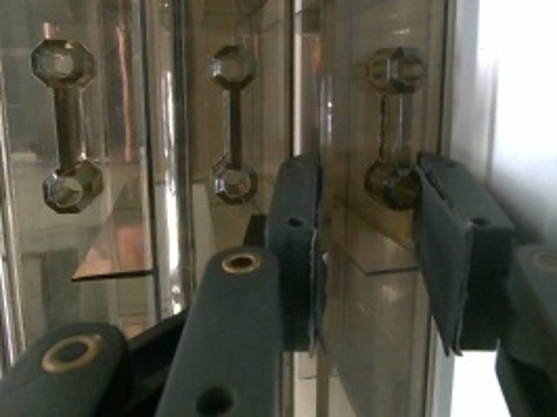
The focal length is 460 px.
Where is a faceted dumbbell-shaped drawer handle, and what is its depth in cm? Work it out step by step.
Pixel: (63, 61)
Opposite edges: (60, 41), (75, 212)
Span in pixels = sqrt((75 - 60)^2 + (212 - 41)^2) = 172 px
Real span ≈ 3.2 cm
Depth = focal length * real span / span in pixels = 460 * 3.2 / 172 = 8.6 cm
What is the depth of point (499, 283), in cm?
7.2
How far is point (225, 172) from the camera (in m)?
0.092
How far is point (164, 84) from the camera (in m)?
0.088
